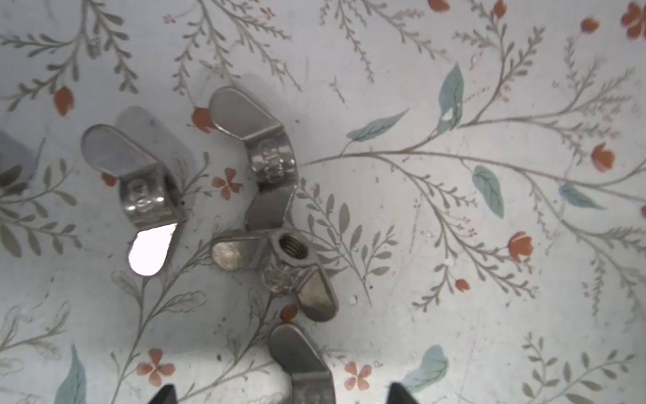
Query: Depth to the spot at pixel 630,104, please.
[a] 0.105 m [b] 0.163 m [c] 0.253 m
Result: [b] 0.163 m
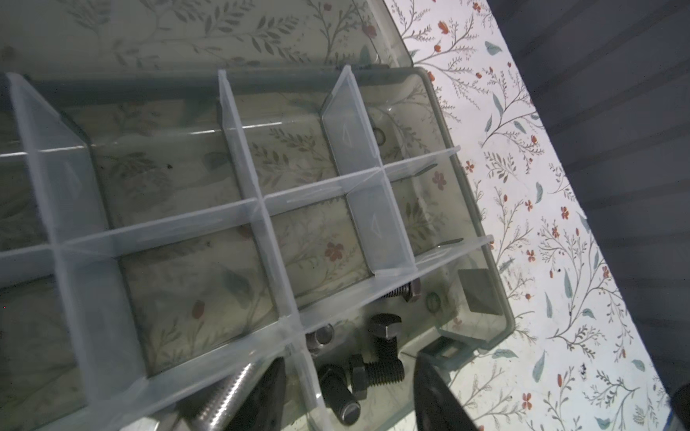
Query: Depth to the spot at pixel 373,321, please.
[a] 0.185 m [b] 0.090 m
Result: [a] 0.185 m
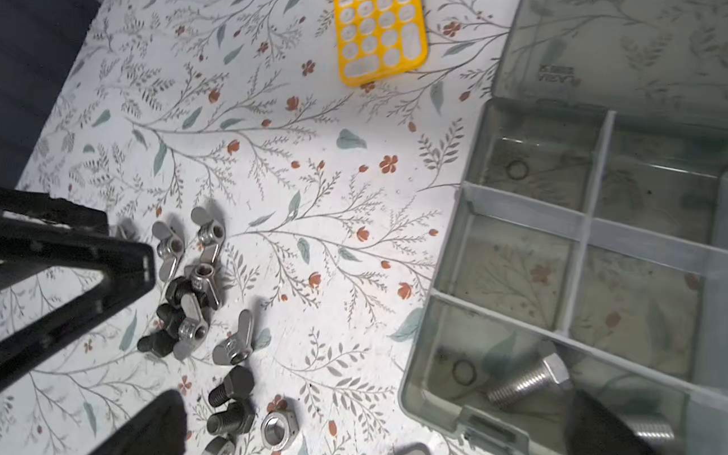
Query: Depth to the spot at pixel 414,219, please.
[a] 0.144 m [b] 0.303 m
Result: [b] 0.303 m
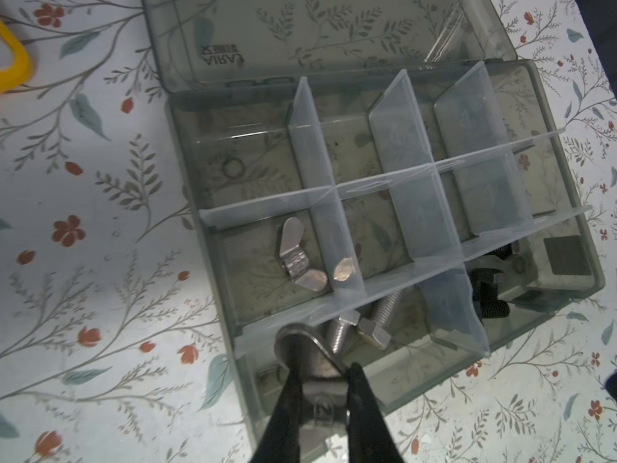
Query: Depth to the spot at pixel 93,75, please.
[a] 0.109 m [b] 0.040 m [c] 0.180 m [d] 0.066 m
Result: [c] 0.180 m
